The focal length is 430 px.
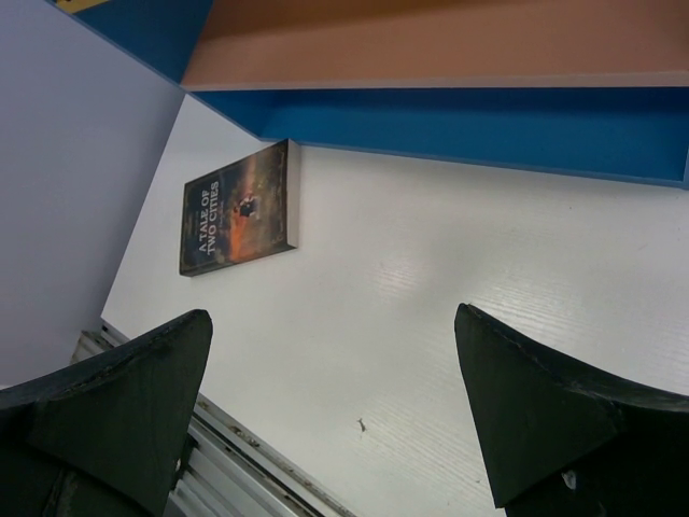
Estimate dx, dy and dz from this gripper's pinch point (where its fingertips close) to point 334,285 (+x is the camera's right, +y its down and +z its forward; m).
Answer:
(-0.008, 0.007, 0.315)

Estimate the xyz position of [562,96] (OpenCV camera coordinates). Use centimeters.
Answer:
(18.7, -14.3, 36.4)

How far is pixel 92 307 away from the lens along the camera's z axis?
764 millimetres

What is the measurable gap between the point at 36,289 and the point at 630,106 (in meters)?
0.83

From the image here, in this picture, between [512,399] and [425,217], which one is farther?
[425,217]

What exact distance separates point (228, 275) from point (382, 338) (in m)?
0.26

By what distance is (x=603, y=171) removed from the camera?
33.0 centimetres

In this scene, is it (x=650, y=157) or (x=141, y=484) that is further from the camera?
(x=650, y=157)

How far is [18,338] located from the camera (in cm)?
68.8

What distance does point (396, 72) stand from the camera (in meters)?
0.30

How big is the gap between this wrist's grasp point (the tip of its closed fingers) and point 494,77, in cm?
19.5

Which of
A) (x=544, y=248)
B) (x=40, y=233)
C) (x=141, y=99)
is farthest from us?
(x=141, y=99)

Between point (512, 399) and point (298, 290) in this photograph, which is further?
point (298, 290)

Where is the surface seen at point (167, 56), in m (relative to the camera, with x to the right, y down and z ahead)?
(-0.201, -0.230, 0.473)

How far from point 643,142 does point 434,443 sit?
290 mm

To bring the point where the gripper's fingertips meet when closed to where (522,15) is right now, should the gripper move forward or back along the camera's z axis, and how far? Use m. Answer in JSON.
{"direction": "forward", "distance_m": 0.105}

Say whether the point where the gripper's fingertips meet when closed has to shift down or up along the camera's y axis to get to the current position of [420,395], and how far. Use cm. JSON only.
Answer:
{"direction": "down", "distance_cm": 10.0}

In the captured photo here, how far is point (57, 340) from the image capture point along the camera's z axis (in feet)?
2.41

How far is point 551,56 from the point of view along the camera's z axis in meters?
0.24

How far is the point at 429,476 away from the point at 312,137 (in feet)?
1.30

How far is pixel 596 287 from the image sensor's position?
319mm

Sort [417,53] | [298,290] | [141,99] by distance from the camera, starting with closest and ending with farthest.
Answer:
[417,53]
[298,290]
[141,99]

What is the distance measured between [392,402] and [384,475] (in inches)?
2.49

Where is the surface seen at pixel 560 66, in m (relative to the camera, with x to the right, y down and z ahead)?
(0.119, -0.109, 0.234)

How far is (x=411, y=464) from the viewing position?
36.6 centimetres

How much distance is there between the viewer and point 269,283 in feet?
1.71

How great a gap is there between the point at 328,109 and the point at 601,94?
0.30 metres
